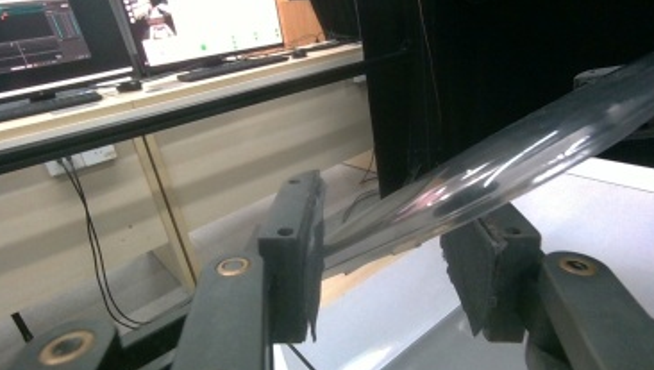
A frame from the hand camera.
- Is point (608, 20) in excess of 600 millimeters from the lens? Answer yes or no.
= Yes.
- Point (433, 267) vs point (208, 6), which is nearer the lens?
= point (433, 267)
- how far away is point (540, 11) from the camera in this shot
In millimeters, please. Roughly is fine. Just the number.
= 1095
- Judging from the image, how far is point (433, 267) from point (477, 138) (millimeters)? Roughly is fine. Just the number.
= 1189
